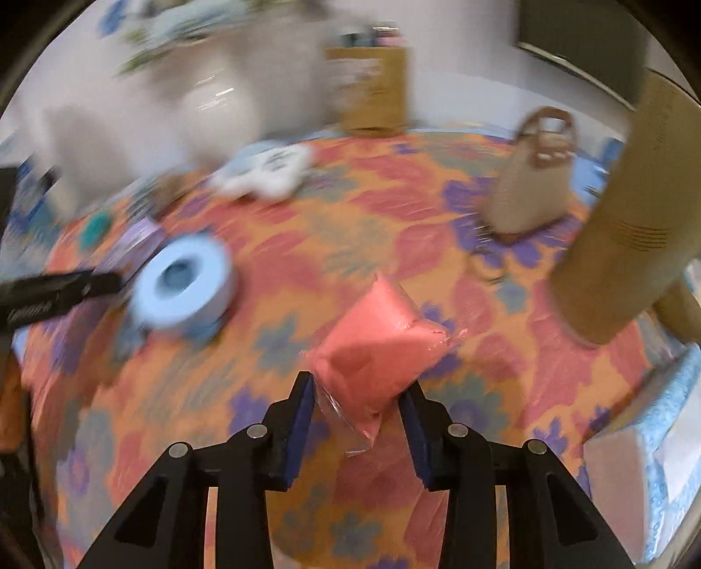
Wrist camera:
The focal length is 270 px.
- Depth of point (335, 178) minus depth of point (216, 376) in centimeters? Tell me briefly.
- About 8.2 cm.
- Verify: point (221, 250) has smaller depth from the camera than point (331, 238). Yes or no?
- yes
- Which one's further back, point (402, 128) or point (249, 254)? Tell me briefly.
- Farther: point (402, 128)
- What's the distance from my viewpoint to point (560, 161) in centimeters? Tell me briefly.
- 12.2 cm or so.
